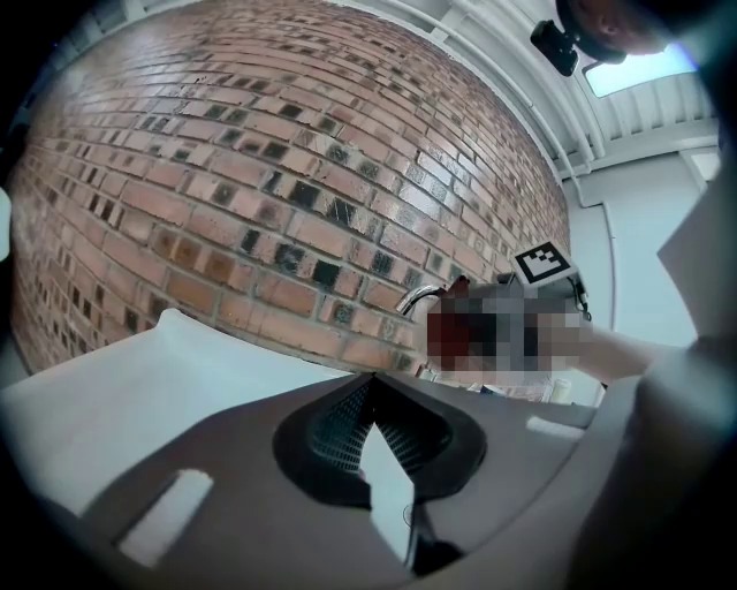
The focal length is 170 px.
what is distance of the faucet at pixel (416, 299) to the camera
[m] About 0.274 metres from the camera.
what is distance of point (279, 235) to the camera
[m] About 0.281 metres from the camera.
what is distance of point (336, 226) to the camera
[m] About 0.315 metres from the camera.
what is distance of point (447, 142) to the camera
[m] About 0.404 metres from the camera.
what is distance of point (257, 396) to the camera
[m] About 0.244 metres from the camera.
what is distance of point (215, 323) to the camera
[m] About 0.248 metres from the camera.
